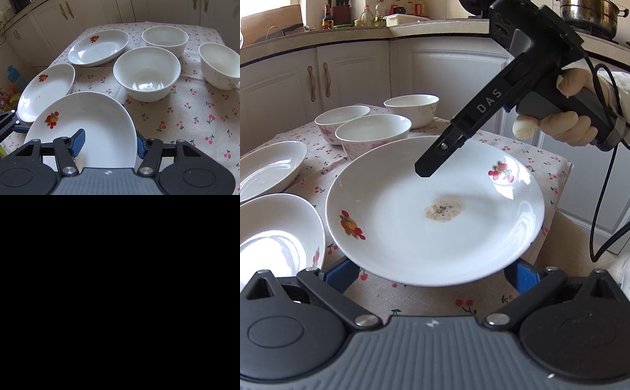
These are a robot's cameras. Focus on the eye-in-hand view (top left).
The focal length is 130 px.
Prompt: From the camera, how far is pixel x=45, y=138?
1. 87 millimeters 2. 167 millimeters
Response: 2. 167 millimeters

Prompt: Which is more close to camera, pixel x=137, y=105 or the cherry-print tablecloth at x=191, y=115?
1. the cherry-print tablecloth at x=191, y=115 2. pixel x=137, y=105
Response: 1. the cherry-print tablecloth at x=191, y=115

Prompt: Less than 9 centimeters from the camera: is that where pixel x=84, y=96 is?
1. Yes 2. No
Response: 2. No

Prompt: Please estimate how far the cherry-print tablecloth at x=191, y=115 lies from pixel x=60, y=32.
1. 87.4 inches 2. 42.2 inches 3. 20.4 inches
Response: 2. 42.2 inches

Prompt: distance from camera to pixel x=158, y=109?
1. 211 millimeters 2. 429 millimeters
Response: 1. 211 millimeters

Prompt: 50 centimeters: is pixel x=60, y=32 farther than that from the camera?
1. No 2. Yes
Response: 2. Yes

